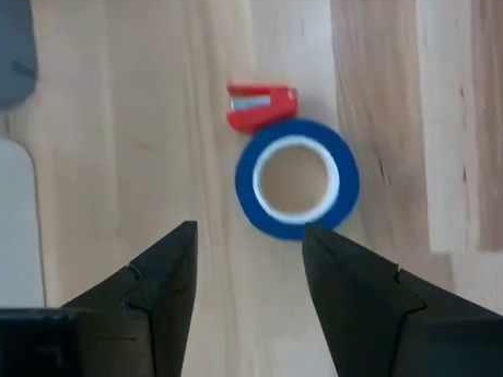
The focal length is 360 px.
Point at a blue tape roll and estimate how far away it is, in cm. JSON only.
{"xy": [299, 131], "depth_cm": 18.3}
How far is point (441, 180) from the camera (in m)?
0.193
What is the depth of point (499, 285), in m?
0.189
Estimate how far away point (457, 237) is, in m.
0.192
